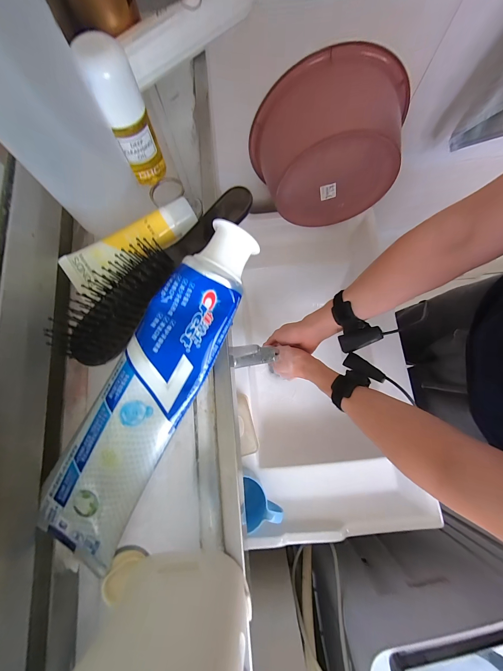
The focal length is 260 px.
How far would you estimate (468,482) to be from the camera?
266mm

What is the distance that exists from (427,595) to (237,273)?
607mm

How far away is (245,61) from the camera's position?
16.33 inches

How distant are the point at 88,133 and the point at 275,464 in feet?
1.93

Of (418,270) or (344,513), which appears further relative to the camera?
(344,513)

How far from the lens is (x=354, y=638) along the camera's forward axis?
0.41 m

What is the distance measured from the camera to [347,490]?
1.749 feet

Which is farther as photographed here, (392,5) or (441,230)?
(392,5)

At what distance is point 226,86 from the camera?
0.46 metres

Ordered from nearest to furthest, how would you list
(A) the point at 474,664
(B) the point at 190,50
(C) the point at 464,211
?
1. (B) the point at 190,50
2. (C) the point at 464,211
3. (A) the point at 474,664

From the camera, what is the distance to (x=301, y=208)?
571 mm

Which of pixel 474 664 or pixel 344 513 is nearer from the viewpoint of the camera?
pixel 474 664

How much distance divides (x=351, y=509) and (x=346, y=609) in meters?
0.14

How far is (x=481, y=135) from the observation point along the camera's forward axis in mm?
513

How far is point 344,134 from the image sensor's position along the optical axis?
0.41 metres

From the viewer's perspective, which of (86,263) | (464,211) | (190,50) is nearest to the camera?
(86,263)

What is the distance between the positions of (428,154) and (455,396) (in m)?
0.56

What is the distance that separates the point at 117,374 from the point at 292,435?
1.853ft

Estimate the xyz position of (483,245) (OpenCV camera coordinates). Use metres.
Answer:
(0.256, -0.099, 0.289)

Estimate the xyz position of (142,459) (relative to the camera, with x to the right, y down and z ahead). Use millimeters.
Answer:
(-58, 66, 138)

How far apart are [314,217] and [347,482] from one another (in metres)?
0.58

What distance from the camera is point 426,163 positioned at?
63.7cm

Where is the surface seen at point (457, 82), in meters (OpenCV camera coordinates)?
(0.374, -0.459, 0.475)
